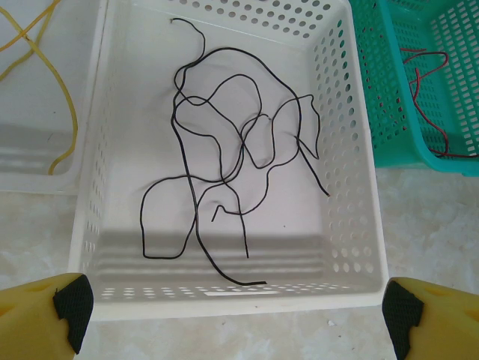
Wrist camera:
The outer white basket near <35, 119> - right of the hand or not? no
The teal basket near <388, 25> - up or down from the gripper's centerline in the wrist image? up
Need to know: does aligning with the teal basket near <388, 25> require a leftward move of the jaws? no
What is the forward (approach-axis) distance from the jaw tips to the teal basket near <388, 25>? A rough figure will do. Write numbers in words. two hundred eighty-nine millimetres
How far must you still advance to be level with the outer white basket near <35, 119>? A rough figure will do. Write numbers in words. one hundred ninety-nine millimetres
